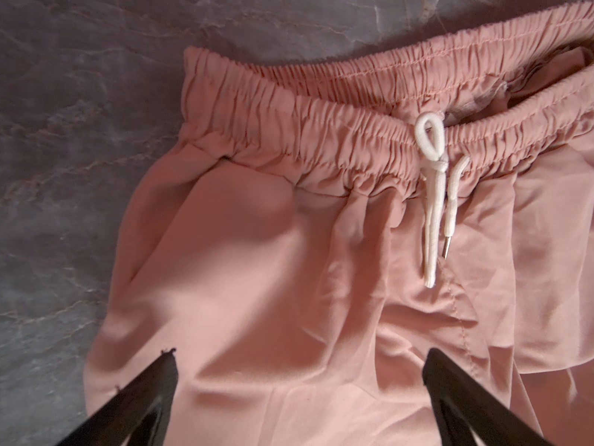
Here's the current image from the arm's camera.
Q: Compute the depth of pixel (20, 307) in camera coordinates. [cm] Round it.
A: I'd estimate 12 cm.
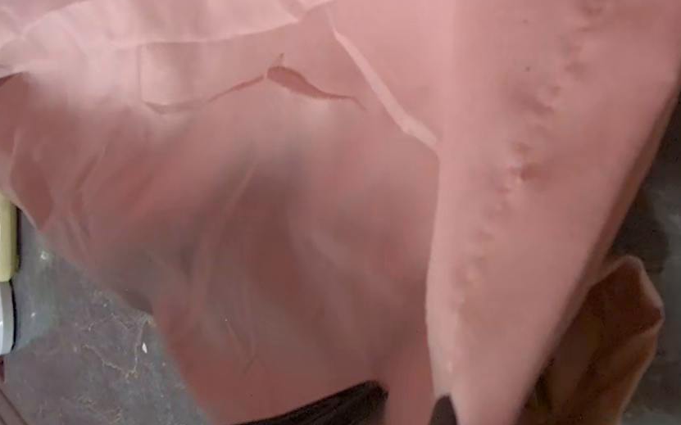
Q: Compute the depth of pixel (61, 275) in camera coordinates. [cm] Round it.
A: I'd estimate 54 cm.
